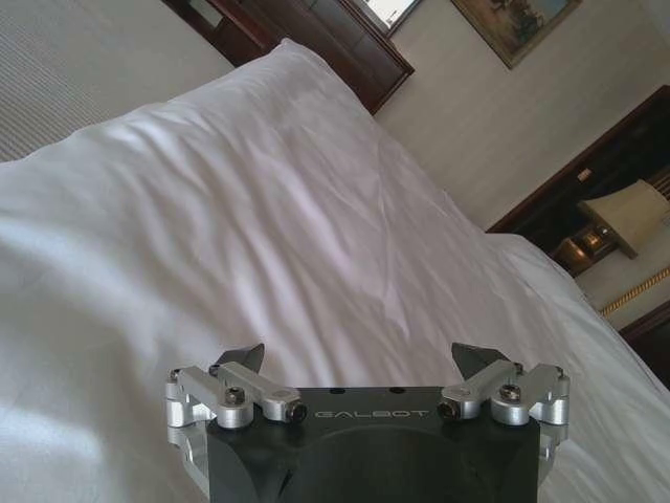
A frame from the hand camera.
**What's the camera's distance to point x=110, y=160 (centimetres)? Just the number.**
28.1

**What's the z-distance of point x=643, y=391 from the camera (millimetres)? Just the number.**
1019

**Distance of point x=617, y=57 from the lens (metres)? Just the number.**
3.059

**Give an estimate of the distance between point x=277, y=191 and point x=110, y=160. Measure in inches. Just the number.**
7.3

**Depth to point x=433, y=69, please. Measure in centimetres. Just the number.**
314.2

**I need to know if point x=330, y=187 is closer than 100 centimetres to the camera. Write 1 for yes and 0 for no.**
1

